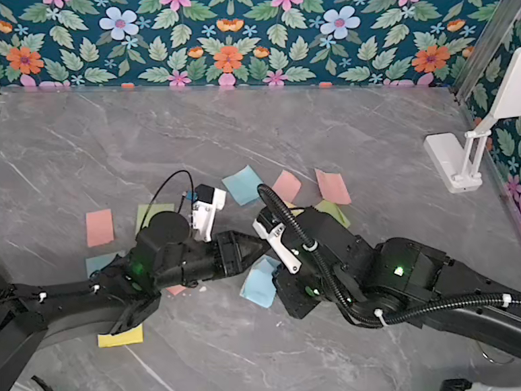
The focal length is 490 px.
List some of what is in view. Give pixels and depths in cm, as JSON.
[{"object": "white phone stand", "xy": [454, 159], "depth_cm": 106.2}]
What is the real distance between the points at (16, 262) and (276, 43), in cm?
73.6
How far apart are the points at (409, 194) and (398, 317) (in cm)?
58.6
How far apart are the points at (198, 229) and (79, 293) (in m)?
0.24
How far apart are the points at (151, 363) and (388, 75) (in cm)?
87.3
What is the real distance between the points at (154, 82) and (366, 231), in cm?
61.8
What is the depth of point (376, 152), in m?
1.12
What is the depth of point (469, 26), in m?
1.13
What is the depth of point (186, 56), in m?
1.20
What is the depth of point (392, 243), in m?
0.55
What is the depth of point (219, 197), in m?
0.79
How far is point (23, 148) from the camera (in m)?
1.12
